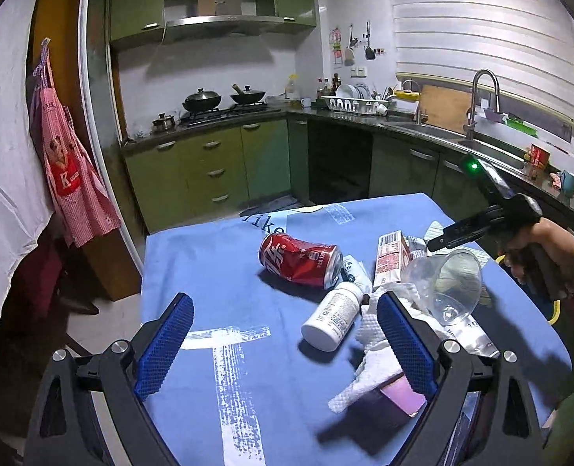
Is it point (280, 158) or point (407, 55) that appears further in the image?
point (280, 158)

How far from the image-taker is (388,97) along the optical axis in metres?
1.437

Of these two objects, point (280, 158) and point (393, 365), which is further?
point (280, 158)

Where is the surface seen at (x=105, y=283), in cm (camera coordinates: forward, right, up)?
(113.5, -109.2, -30.9)

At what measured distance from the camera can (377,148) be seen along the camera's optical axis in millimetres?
1154

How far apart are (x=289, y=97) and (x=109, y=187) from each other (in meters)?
1.958

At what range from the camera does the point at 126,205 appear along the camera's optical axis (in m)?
1.213

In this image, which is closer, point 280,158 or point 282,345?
point 282,345

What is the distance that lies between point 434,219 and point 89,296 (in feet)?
6.313

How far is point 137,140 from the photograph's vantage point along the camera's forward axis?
1.358 meters

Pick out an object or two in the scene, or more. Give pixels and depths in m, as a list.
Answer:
- blue tablecloth (213, 287): 0.355 m

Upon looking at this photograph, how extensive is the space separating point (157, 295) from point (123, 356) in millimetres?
328

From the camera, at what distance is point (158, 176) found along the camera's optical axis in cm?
149.8

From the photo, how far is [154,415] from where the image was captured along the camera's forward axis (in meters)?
0.181

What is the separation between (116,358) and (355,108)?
1.743 meters

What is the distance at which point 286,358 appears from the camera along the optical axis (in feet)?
0.838

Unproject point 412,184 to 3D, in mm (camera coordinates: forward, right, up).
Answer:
(1038, 605, 235)

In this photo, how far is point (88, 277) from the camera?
1.377 m
